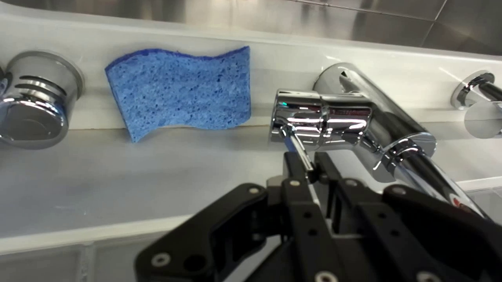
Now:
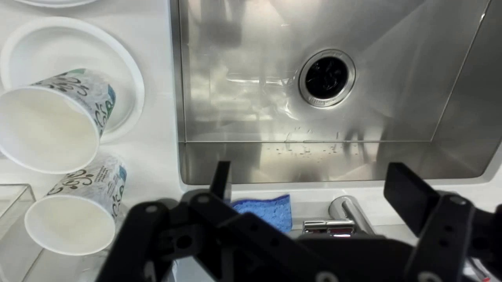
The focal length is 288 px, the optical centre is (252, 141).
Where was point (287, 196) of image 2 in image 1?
[244, 48]
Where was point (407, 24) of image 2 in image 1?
out of view
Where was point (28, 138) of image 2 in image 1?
out of view
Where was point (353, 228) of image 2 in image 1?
[370, 109]
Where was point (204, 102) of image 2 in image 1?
out of view
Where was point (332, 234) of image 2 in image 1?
[333, 119]
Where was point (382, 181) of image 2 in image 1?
[400, 45]
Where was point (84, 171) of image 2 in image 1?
out of view
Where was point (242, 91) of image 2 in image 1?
out of view
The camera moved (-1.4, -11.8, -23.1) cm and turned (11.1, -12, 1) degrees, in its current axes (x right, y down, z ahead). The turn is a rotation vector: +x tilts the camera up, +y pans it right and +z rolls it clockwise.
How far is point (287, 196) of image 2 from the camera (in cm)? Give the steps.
In image 1: (244, 48)
Lens distortion: small
Without the rotation = (244, 48) rotated by (-11.1, 12, -1) degrees = (303, 106)
Parallax in y = 106 − 196 = -90 px
Pixels from centre = 106 − 141 = -35 px
Depth = (focal length × move down − pixels from centre × move ahead) ÷ parallax = (288 × (-11.8) − (-35) × (-23.1)) ÷ (-90) = (-3398.4 − 808.5) ÷ (-90) = -4206.9 ÷ (-90) = 46.7 cm
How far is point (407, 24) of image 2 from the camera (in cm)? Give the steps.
In image 1: out of view, so can't triangulate
Estimated depth ≈ 54.1 cm
